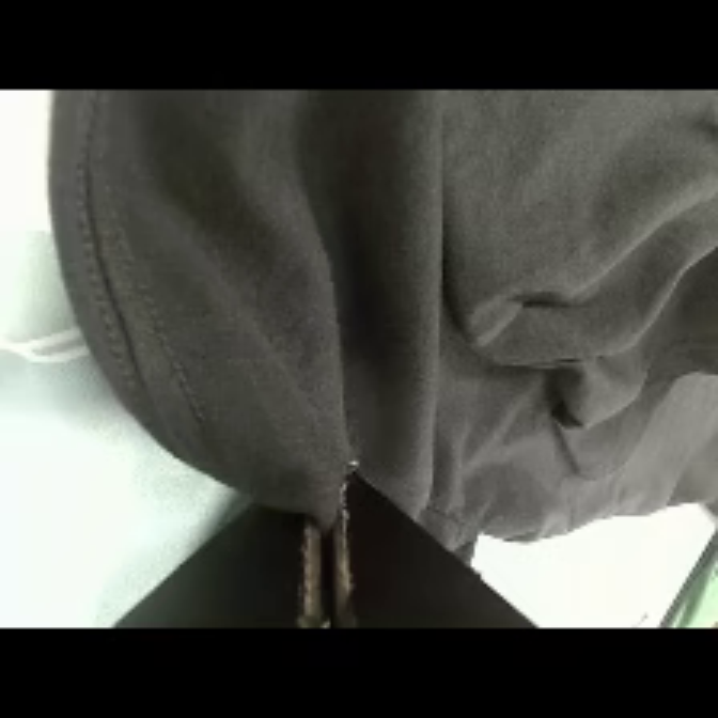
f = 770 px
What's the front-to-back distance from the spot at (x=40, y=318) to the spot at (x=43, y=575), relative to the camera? 2.5 centimetres.
